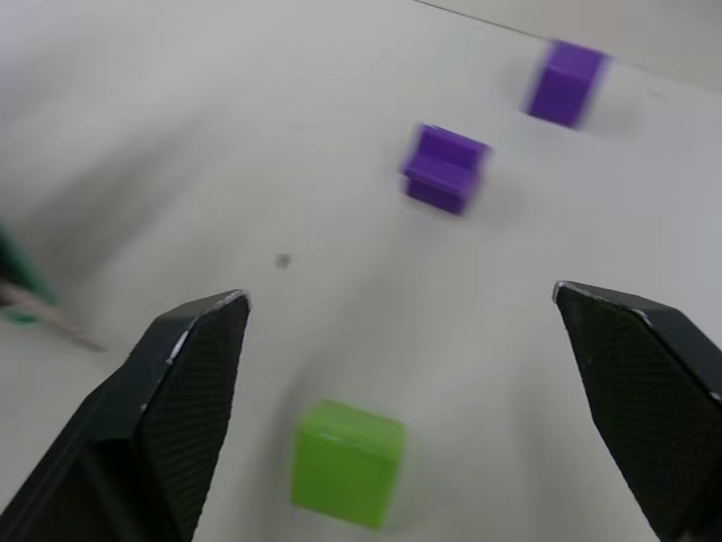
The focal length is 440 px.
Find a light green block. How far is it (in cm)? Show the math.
Pixel: (346, 461)
Opposite edges: (295, 447), (396, 478)
Apparent span = √((396 − 295)² + (478 − 447)²) = 106 px
True span ≈ 2.9 cm
Depth = focal length × true span ÷ apparent span = 440 × 2.9 ÷ 106 = 12.0 cm
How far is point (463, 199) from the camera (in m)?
0.191
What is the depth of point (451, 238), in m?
0.194
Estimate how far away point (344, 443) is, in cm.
11.9
